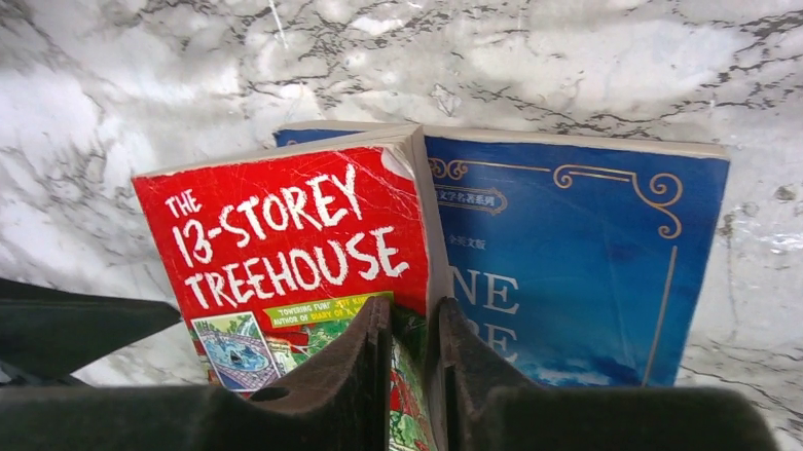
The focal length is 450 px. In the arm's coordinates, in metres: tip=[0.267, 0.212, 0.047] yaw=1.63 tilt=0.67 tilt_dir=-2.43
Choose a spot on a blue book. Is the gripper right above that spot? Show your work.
Blue book: pixel (580, 215)
Going straight down, the gripper lands at: (460, 267)
Offset right in the picture: about 0.049 m
Offset up in the picture: about 0.036 m
Picture right, in the arm's axes = (cos(yaw), sin(yaw)) = (cos(1.63), sin(1.63)) = (-0.059, 0.998)
Picture up, in the arm's axes = (-sin(yaw), cos(yaw)) = (-0.998, -0.059)
Move = offset right * picture right + offset up * picture up = 0.049 * (-0.059, 0.998) + 0.036 * (-0.998, -0.059) = (-0.039, 0.047) m
Target = tip + move = (0.267, 0.212) + (-0.039, 0.047) = (0.228, 0.259) m
Length of the move = sqrt((-0.039)^2 + 0.047^2) = 0.061 m
Lined up (within 0.02 m)? 0.061 >= 0.02, so no
